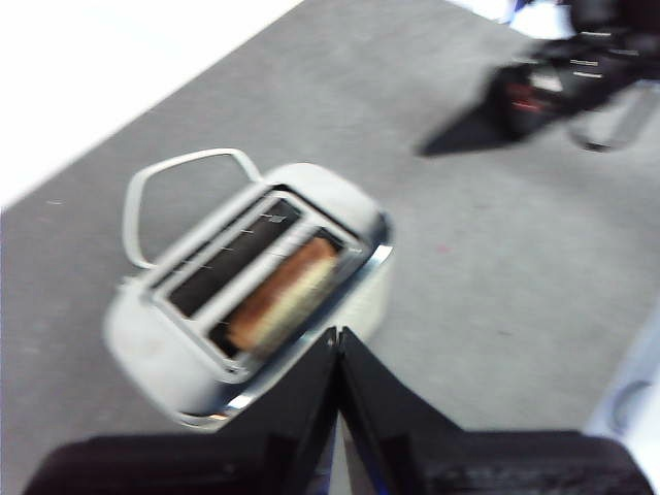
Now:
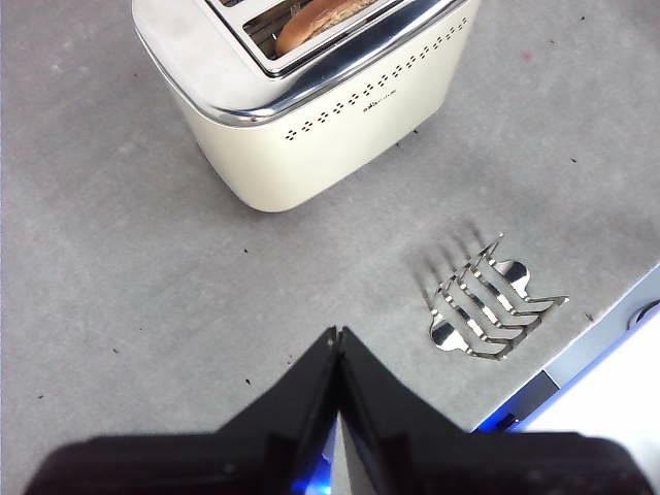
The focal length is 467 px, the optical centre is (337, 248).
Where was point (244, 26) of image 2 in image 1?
[204, 333]
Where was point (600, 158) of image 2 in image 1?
[528, 328]
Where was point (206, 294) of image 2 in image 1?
out of view
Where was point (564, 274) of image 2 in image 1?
hidden
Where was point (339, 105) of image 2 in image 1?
hidden
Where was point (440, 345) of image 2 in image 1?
out of view
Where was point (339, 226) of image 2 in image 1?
hidden
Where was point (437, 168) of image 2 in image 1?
[392, 367]
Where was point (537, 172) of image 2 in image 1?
[479, 353]
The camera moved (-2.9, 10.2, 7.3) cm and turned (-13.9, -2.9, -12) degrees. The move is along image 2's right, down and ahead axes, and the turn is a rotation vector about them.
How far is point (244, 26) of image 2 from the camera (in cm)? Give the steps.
In image 1: (204, 333)
Lens distortion: small
With the camera's turn undone = (204, 333) rotated by (13.9, 2.9, 12) degrees = (227, 193)
Disparity in y = 193 − 26 = 167 px
Pixels from centre = 193 − 248 = -55 px
Depth = (focal length × move down − pixels from centre × move ahead) ÷ disparity = (467 × 10.2 − (-55) × 7.3) ÷ 167 = (4763.4 − (-401.5)) ÷ 167 = 5164.9 ÷ 167 = 30.9 cm
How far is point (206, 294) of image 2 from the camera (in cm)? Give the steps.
In image 1: out of view, so can't triangulate
Estimated depth ≈ 44.4 cm
